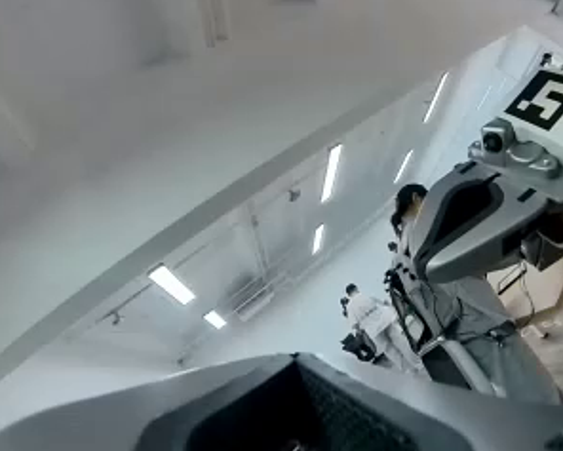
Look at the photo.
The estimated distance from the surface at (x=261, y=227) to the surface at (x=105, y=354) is 3.10 metres.
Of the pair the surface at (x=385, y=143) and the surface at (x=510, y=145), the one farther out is the surface at (x=385, y=143).
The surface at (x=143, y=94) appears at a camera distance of 1.91 metres.
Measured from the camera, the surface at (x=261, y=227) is 4.79 metres away.
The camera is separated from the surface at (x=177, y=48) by 2.09 metres.
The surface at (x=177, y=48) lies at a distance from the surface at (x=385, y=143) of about 4.26 metres.
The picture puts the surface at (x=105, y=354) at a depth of 3.61 metres.
